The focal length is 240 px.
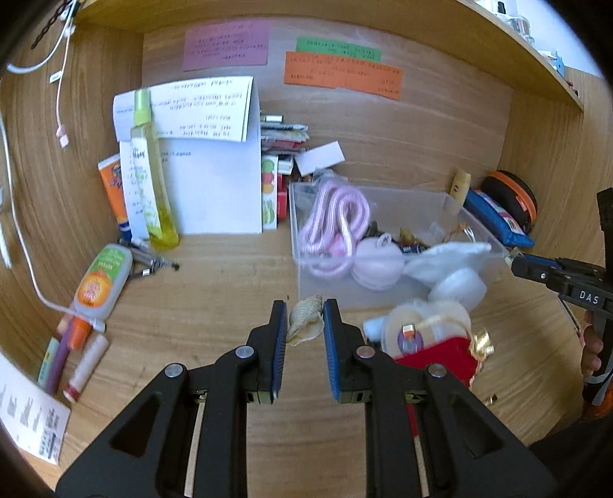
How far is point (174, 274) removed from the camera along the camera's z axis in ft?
0.835

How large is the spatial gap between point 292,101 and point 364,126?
0.135m

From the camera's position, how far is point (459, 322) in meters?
0.140

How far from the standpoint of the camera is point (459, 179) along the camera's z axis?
0.410 m

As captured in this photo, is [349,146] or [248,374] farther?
[349,146]

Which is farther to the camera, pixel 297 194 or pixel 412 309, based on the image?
pixel 297 194

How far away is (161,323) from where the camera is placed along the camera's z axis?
0.197 m

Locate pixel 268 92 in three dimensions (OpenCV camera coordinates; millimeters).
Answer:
(-64, -258, 326)

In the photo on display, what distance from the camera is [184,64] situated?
0.265m

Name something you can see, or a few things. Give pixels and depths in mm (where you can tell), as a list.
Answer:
- clear plastic bin [449,202]
- white pouch [446,259]: 211 mm
- orange tube [113,195]: 243 mm
- pink round case [377,264]: 195 mm
- red drawstring pouch [441,358]
- yellow-green bottle [151,172]: 226 mm

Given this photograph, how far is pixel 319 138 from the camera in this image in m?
0.384

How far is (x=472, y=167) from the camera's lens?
43.0 cm

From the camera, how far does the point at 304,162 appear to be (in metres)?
0.337

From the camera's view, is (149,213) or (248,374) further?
(149,213)

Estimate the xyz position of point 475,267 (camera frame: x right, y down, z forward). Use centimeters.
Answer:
(18.7, 2.0, 21.3)

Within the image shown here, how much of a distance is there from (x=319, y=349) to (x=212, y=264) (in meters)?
0.167

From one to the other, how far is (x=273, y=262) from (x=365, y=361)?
0.746ft

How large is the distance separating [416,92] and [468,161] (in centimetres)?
20.6
